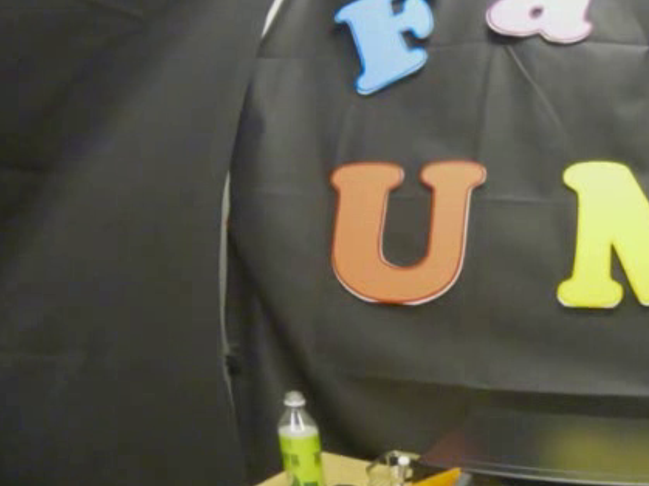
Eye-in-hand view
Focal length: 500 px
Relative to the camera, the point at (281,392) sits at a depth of 1019 millimeters.
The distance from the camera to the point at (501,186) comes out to 858 millimeters.
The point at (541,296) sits 772 millimeters from the camera.
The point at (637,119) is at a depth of 747 millimeters.
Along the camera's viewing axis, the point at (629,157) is 745 millimeters out.
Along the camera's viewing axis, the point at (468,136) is 908 millimeters out.
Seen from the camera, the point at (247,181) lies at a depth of 1091 millimeters.
